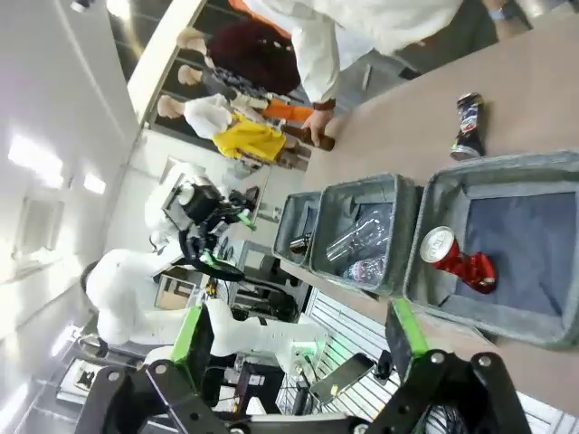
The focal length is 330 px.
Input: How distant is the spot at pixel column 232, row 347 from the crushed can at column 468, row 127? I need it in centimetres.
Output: 88.2cm.
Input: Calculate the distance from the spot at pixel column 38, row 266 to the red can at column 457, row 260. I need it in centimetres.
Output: 344.2cm.
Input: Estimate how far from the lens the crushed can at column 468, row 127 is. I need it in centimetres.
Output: 48.9cm.
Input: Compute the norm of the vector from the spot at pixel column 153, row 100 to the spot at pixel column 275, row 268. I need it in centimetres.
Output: 389.3cm.
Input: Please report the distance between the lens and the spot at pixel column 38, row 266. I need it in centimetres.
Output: 252.0cm.
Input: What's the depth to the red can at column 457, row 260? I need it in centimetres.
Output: 37.8cm.
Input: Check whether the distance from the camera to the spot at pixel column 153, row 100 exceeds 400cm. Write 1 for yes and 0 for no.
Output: 1
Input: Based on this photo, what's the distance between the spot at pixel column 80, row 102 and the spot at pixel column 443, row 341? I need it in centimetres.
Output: 344.0cm.
